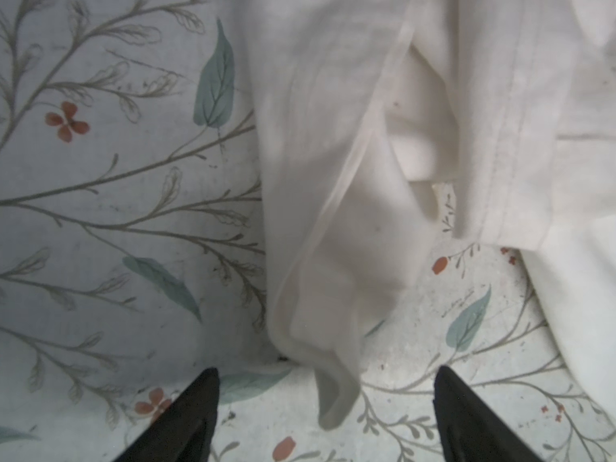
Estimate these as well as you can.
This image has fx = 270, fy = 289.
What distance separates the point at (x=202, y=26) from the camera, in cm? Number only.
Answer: 9.9
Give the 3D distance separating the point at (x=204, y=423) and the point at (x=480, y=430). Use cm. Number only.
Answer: 7.9
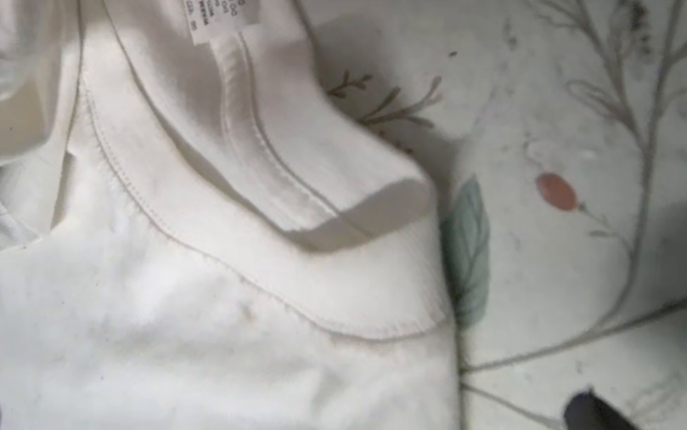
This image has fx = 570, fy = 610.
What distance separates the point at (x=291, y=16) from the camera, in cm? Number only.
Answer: 13.5
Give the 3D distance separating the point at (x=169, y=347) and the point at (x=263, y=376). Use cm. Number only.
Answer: 4.0
